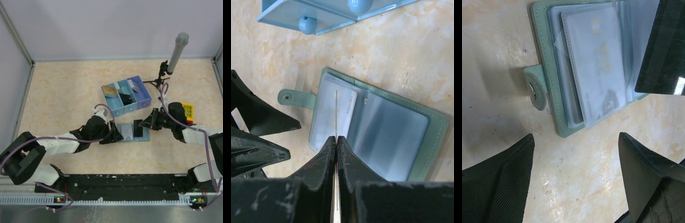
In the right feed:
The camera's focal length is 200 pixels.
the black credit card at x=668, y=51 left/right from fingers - right 3.0 inches
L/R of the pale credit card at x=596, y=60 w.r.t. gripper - right
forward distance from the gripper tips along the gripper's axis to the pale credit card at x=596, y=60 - 2.1 inches
